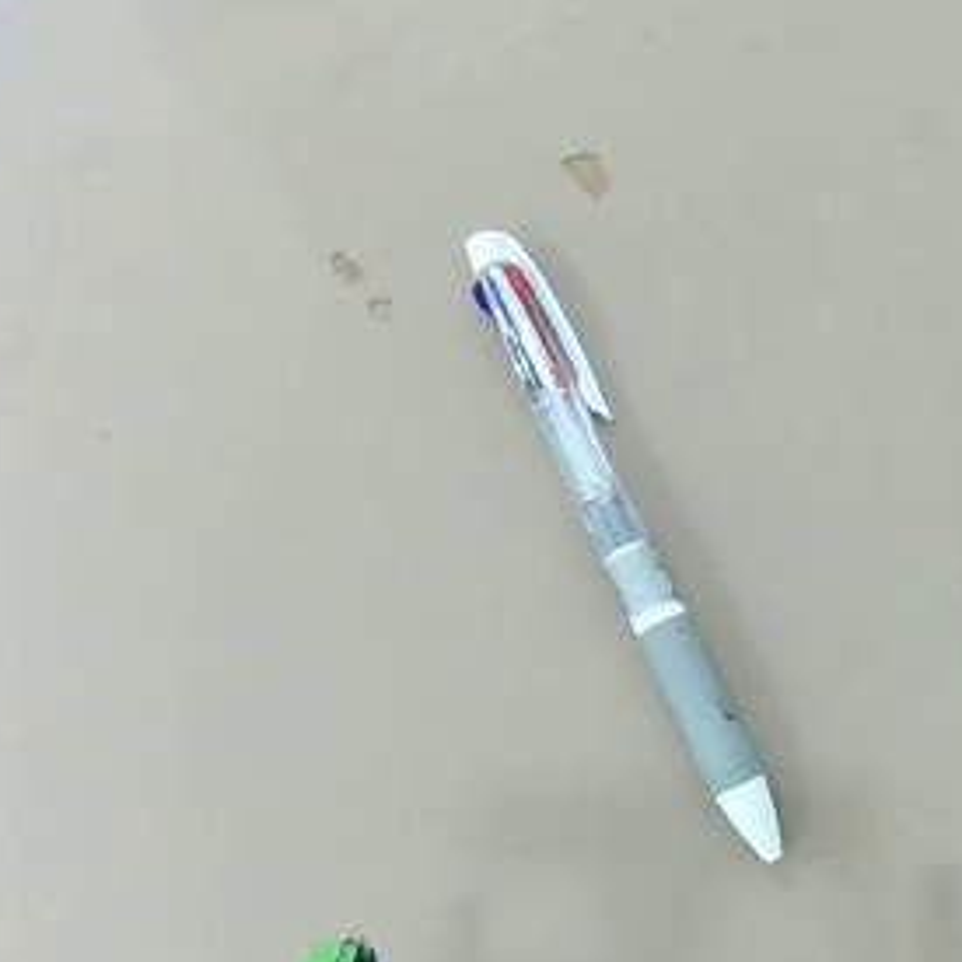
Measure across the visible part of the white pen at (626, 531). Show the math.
Actual span ≈ 14.2 cm
Edge pixels: (487, 231), (779, 860)
Span in the image = √((779 - 487)² + (860 - 231)²) = 693 px
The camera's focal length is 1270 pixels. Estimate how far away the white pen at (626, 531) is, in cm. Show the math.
Depth = focal length · actual span / span in the image = 1270 · 14.2 / 693 = 26.0 cm
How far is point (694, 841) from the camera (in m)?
0.247
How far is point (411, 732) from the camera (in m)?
0.259
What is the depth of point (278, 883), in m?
0.261
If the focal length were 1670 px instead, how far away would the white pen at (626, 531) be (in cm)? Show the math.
Depth = focal length · actual span / span in the image = 1670 · 14.2 / 693 = 34.2 cm
